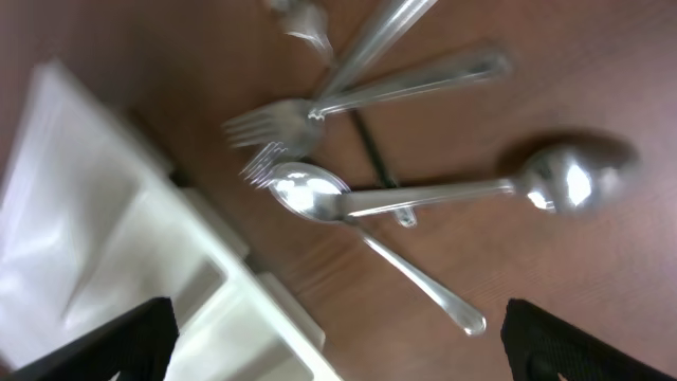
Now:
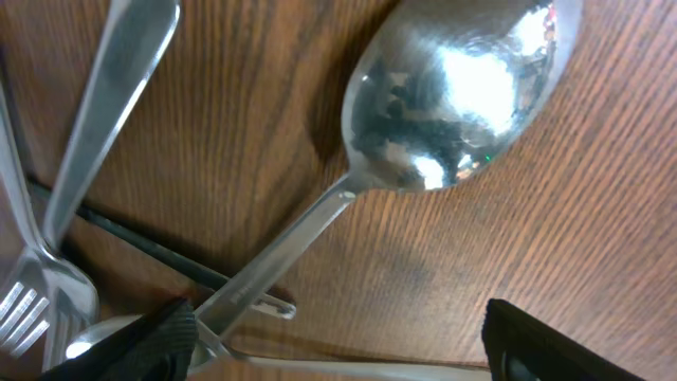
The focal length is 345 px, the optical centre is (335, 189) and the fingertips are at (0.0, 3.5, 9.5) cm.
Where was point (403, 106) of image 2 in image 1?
[553, 173]
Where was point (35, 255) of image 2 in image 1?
[314, 114]
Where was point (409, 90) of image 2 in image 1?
[557, 170]
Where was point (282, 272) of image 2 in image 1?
[427, 201]
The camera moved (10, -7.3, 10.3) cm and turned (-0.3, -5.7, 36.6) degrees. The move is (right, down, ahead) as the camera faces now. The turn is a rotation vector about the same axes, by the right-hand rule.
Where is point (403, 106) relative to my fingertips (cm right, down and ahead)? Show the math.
Same point in image 1: (553, 173)
Lens distortion: small
Without the rotation = (553, 173) rotated by (0.3, 5.7, -36.6) degrees = (544, 24)
Parallax in x = 544 - 403 = 141 px
Pixels from centre = 544 - 335 = 209 px
Depth = (focal length * move right - pixels from centre * move ahead) / parallax = (345 * 10 - 209 * 10.3) / 141 = (3450 - 2152.7) / 141 = 1297.3 / 141 = 9.2 cm
Right of the camera = (x - centre x) * depth / focal length = (403 - 335) * 9.2 / 345 = 1.8 cm
Down from the camera = (y - centre y) * depth / focal length = (106 - 189) * 9.2 / 345 = -2.2 cm
Offset = (right, down, depth) - fingertips = (1.8, -2.2, 9.2) - (0.0, 3.5, 9.5) = (1.8, -5.7, -0.3) cm
Between the fingers? no
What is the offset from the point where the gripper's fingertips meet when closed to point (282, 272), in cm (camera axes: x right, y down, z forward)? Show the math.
Same point in image 1: (427, 201)
Lens distortion: small
Without the rotation = (427, 201) rotated by (0.3, 5.7, -36.6) degrees = (451, 130)
Parallax in x = 451 - 282 = 169 px
Pixels from centre = 451 - 335 = 116 px
Depth = (focal length * move right - pixels from centre * move ahead) / parallax = (345 * 10 - 116 * 10.3) / 169 = (3450 - 1194.8) / 169 = 2255.2 / 169 = 13.3 cm
Right of the camera = (x - centre x) * depth / focal length = (282 - 335) * 13.3 / 345 = -2.0 cm
Down from the camera = (y - centre y) * depth / focal length = (272 - 189) * 13.3 / 345 = 3.2 cm
Offset = (right, down, depth) - fingertips = (-2.0, 3.2, 13.3) - (0.0, 3.5, 9.5) = (-2.0, -0.3, 3.8) cm
Between the fingers? no
